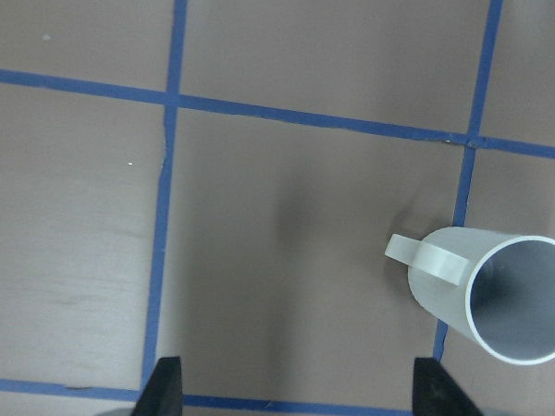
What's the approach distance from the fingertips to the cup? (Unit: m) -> roughly 0.19 meters
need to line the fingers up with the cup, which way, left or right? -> right
